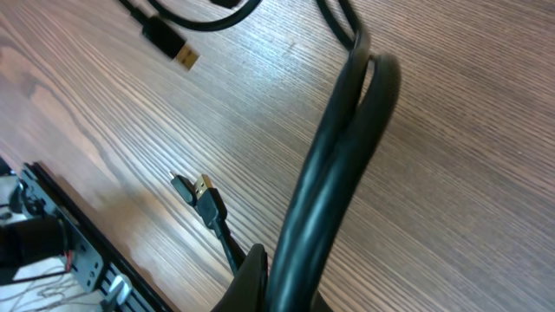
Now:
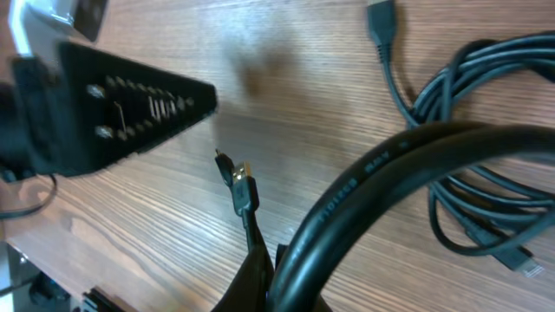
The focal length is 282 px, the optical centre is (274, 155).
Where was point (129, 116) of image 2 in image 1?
out of view
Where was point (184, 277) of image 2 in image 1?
[142, 174]
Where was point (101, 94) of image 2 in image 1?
out of view
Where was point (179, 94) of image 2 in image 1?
moved
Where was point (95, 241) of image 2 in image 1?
[56, 116]
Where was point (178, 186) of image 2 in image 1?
[169, 87]
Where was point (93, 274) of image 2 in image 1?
[41, 148]
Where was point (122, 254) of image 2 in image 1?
[83, 136]
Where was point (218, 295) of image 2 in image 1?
[172, 199]
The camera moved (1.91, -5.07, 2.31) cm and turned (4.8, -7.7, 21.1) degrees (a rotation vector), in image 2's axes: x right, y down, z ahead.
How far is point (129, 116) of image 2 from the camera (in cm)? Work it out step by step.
Match in image 1: out of view, so can't triangulate
Depth by eye: about 15.2 cm
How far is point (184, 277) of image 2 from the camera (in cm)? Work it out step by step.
Match in image 1: (142, 174)
Lens distortion: small
With the camera's turn undone = (142, 174) rotated by (-4.8, 7.7, -21.1) degrees = (202, 234)
Disparity in y = 234 - 277 = -43 px
Pixels from centre = 234 - 155 = 79 px
Depth = (focal length * move down - pixels from centre * move ahead) / disparity = (282 * (-5.07) - 79 * 2.31) / (-43) = (-1429.74 - 182.49) / (-43) = -1612.23 / (-43) = 37.5 cm
